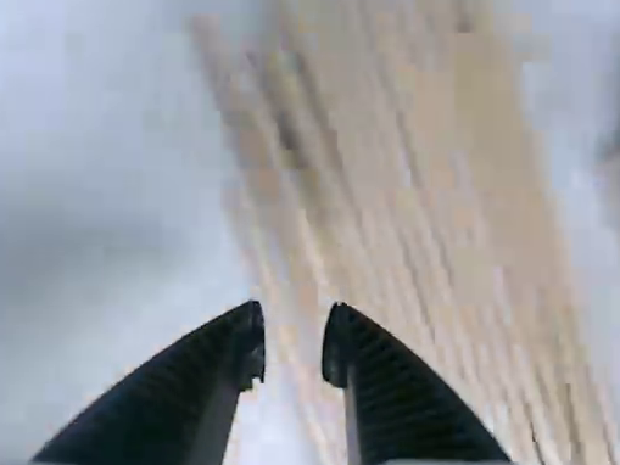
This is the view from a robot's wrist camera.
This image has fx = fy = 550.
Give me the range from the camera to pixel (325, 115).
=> ~183 millimeters.
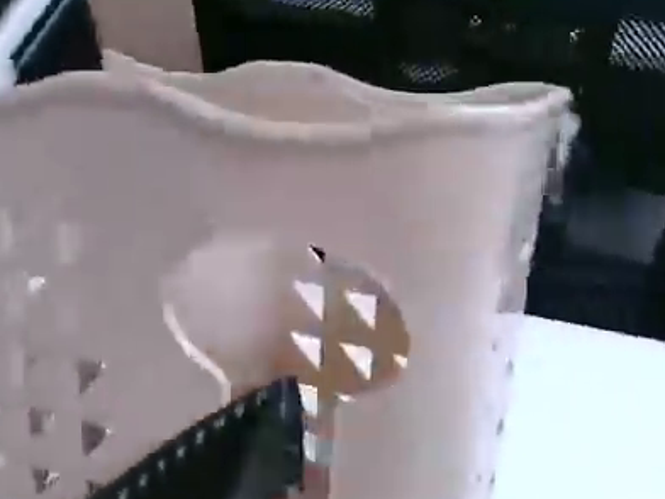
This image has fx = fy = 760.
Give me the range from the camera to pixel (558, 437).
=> ~322 millimeters.
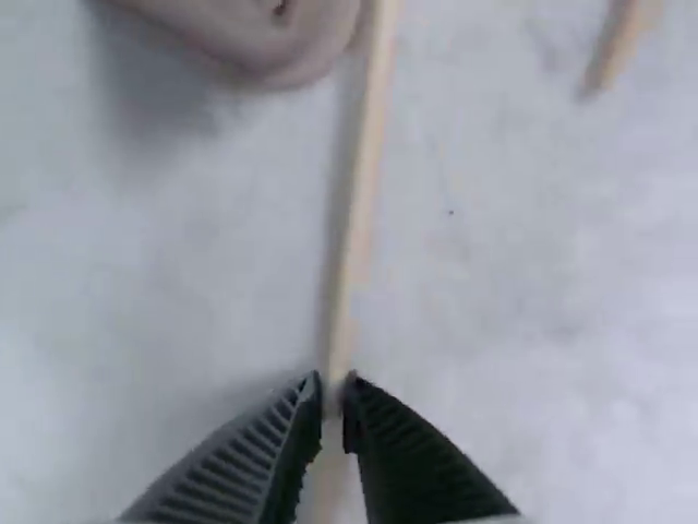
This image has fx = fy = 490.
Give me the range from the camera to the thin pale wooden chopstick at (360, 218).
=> ~117 millimeters.
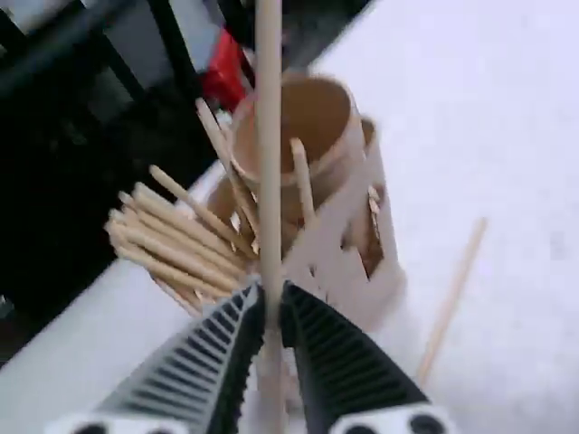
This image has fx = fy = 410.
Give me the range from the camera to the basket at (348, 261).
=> ~254 millimeters.
